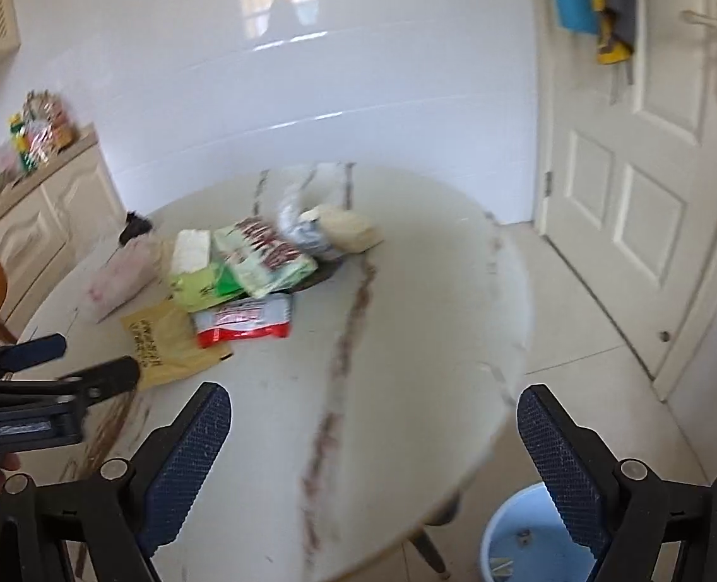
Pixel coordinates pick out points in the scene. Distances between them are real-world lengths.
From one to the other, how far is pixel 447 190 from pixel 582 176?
989 millimetres

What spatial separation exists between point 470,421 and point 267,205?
361 mm

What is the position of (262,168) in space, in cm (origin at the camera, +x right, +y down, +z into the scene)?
(-35.4, -45.1, 135.5)

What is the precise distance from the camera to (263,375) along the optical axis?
25.3 centimetres

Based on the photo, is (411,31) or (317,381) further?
(411,31)

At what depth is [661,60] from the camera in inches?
22.42

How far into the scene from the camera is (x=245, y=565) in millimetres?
150

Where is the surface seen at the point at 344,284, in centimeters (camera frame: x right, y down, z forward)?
(-1.2, -0.6, 31.7)

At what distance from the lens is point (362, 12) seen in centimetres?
104.3

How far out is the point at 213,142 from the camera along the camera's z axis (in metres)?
1.271

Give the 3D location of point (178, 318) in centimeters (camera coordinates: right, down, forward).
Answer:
(-15.0, 2.3, 29.9)

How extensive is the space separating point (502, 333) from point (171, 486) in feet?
0.728

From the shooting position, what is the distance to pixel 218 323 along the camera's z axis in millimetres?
281

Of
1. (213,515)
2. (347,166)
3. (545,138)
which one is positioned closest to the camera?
(213,515)

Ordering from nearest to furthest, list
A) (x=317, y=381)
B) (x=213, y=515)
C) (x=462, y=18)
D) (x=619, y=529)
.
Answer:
(x=619, y=529) → (x=213, y=515) → (x=317, y=381) → (x=462, y=18)

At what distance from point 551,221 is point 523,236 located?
0.470ft

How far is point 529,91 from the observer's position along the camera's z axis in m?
1.244

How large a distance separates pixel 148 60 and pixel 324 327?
1335 millimetres

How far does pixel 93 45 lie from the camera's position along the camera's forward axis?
94.9 centimetres

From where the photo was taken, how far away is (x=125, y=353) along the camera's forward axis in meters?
0.291

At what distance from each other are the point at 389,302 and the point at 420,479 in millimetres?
141

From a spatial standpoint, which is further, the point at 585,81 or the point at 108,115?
the point at 108,115

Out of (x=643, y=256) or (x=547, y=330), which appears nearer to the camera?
(x=643, y=256)
